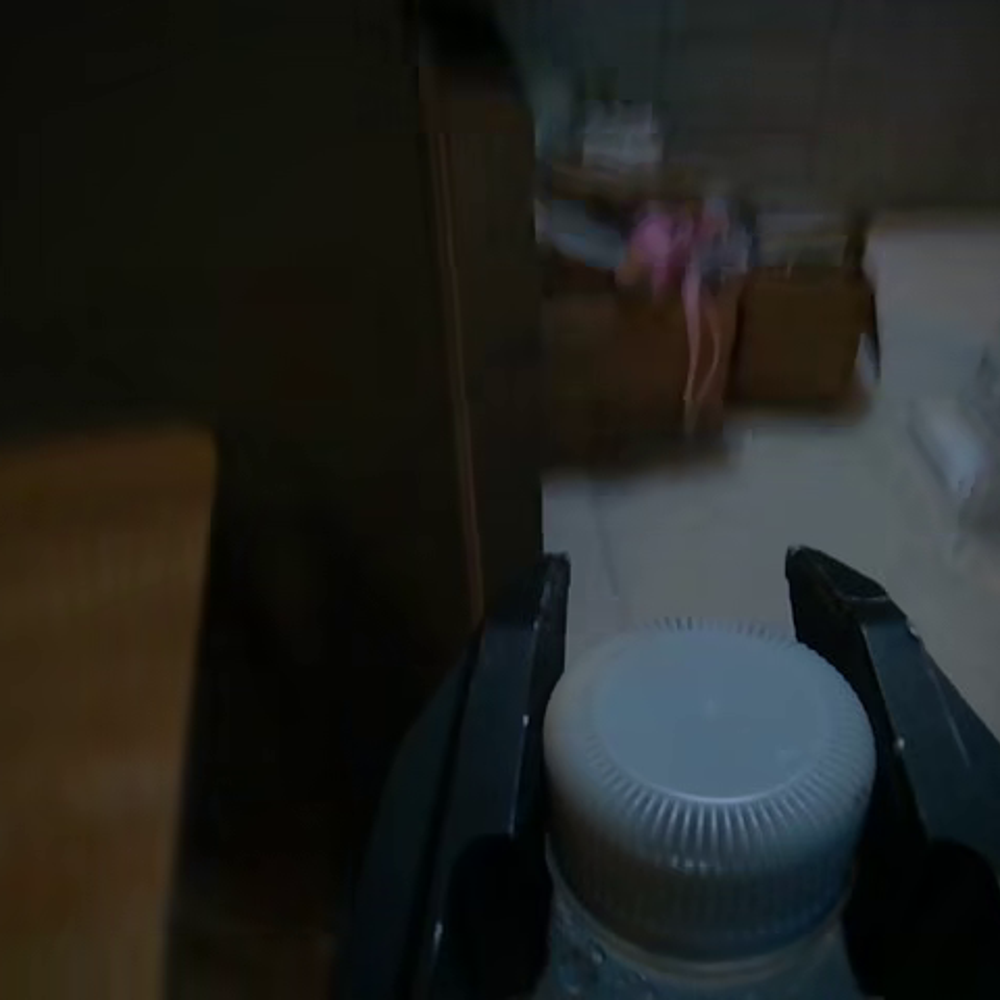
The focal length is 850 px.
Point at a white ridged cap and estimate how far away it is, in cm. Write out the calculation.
Position in the image: (709, 748)
Edge pixels: (709, 623), (709, 957)
Span in the image = 957 - 623 = 334 px
Physical span: about 2.8 cm
Depth = focal length * physical span / span in the image = 850 * 2.8 / 334 = 7.1 cm
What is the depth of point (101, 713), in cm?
31.2
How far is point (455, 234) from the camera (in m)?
0.482
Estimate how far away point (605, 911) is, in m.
0.067
